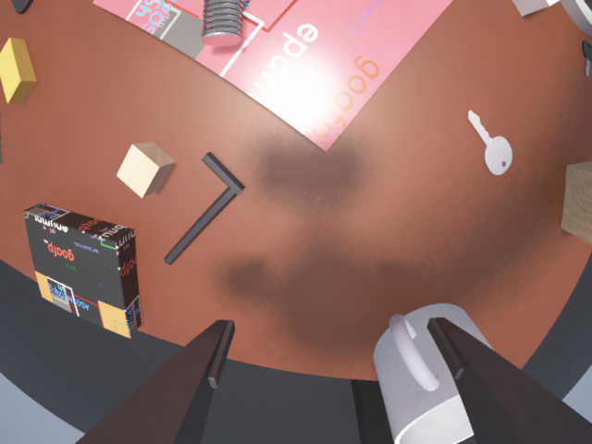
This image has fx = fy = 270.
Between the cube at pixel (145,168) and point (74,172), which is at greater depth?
point (74,172)

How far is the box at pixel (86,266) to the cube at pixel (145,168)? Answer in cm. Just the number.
9.4

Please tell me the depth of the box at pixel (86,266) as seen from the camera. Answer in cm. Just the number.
15.3

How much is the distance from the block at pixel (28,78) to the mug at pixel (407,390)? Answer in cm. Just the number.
35.7

